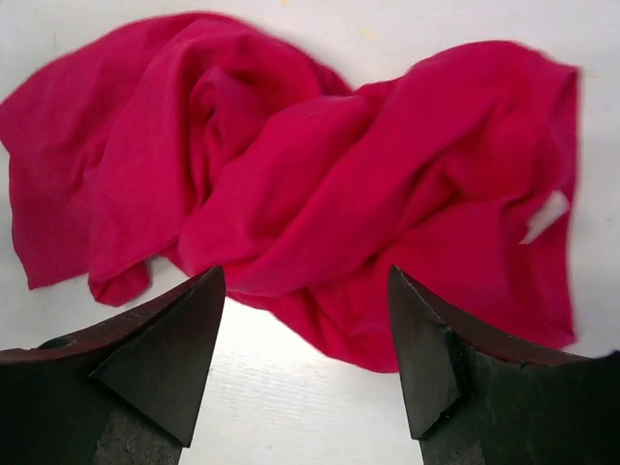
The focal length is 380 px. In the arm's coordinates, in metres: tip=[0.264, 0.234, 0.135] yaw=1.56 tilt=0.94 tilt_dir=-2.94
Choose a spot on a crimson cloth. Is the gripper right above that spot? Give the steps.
Crimson cloth: pixel (188, 139)
Spot straight below the gripper: (350, 265)
Gap right in the image ≈ -0.108 m
Gap up in the image ≈ 0.082 m
Image right, in the arm's axes = (cos(yaw), sin(yaw)) = (cos(1.56), sin(1.56)) = (0.011, 1.000)
Image up, in the arm's axes = (-sin(yaw), cos(yaw)) = (-1.000, 0.011)
Move = gap right × image right + gap up × image up = -0.108 × (0.011, 1.000) + 0.082 × (-1.000, 0.011) = (-0.083, -0.107) m
New position = tip + move = (0.264, 0.234) + (-0.083, -0.107) = (0.181, 0.127) m
Distance to move = √((-0.083)² + (-0.107)²) = 0.135 m
Lined up (within 0.02 m)? 0.135 ≥ 0.02, so no
